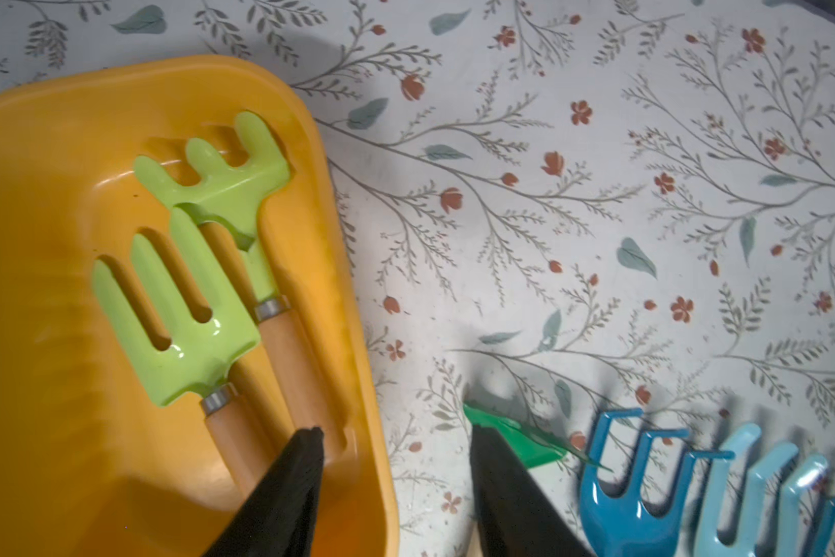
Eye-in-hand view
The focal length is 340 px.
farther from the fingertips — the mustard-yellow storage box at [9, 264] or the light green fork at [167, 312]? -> The mustard-yellow storage box.
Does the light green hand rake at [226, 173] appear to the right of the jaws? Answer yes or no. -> No.
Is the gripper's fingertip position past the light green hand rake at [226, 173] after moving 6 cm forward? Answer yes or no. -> No.
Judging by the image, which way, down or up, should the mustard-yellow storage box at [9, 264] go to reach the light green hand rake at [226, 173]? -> Up.
